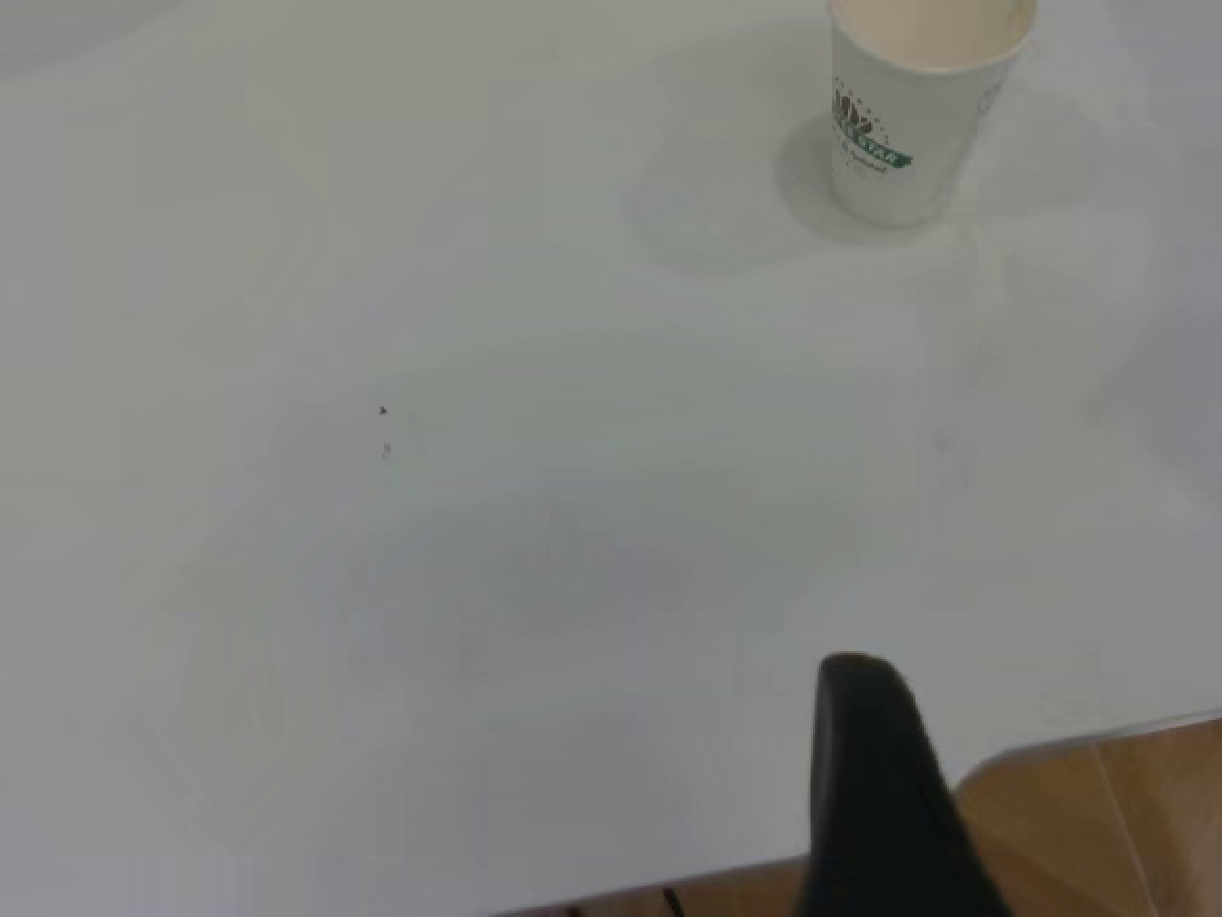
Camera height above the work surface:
477 millimeters
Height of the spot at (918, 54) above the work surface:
58 millimeters
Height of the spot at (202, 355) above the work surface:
0 millimeters
